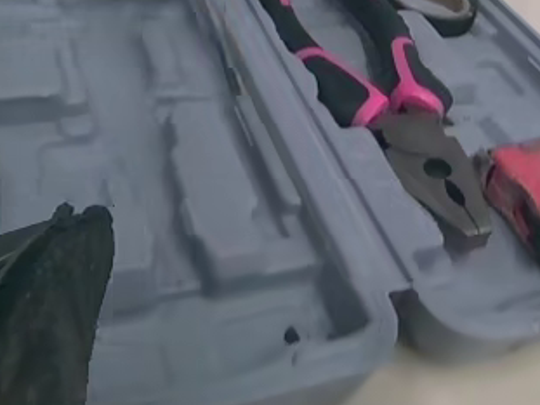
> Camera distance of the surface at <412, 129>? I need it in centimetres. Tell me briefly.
Depth: 22.2 cm.
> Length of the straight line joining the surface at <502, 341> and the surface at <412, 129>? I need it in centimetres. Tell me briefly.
7.9 cm
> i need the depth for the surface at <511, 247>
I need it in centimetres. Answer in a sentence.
That's 20.8 cm.
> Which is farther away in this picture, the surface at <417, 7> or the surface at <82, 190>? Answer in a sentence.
I'd go with the surface at <417, 7>.
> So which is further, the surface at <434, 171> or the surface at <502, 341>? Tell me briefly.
the surface at <434, 171>
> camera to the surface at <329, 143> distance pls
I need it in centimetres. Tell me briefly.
Maybe 20.8 cm.
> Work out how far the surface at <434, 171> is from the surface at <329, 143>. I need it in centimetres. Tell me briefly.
About 3.5 cm.
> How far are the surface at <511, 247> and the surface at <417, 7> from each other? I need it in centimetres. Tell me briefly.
roughly 12.8 cm
